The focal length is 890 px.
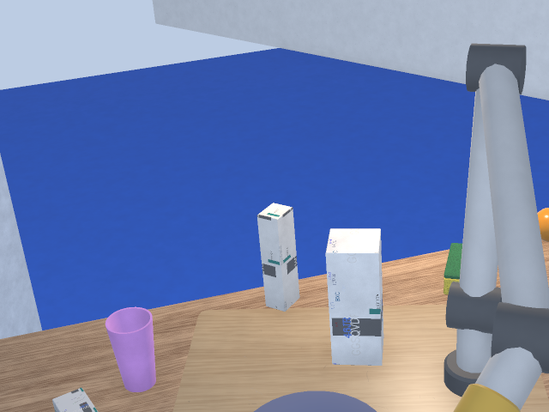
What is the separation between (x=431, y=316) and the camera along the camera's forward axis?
4.630 feet

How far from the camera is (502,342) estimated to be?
857 mm

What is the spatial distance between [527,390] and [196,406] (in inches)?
21.78

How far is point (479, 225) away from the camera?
1.17m

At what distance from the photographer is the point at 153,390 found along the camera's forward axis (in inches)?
51.14

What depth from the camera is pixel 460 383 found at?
1.22m

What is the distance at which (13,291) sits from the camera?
9.295 feet

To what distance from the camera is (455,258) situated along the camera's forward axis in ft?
4.88

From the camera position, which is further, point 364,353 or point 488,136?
point 364,353

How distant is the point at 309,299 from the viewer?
4.860 ft

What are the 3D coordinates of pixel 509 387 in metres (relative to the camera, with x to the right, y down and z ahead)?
(0.222, 0.171, 0.839)

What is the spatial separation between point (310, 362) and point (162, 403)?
0.741ft

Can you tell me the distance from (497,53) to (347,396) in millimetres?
501

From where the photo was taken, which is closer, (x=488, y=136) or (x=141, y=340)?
(x=488, y=136)

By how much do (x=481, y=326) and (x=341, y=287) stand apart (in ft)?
0.66

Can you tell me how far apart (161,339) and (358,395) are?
341mm

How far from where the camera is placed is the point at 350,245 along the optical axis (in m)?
1.25

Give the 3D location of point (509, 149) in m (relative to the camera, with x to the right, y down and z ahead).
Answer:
(0.271, -0.065, 1.025)

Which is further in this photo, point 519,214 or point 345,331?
point 345,331

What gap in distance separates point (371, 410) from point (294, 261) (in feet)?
1.07

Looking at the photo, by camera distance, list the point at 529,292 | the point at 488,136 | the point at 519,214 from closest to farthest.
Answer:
1. the point at 529,292
2. the point at 519,214
3. the point at 488,136

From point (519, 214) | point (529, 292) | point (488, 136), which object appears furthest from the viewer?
point (488, 136)

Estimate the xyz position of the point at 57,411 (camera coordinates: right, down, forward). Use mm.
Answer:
(-301, 285, 1234)
